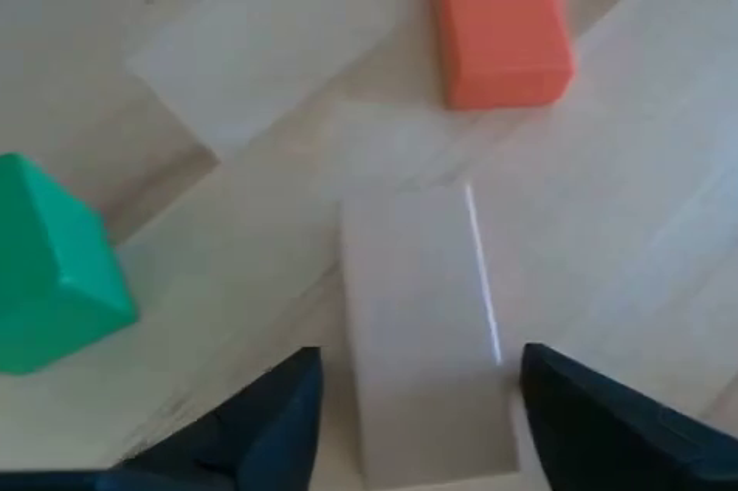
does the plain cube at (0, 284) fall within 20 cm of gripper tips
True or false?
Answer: true
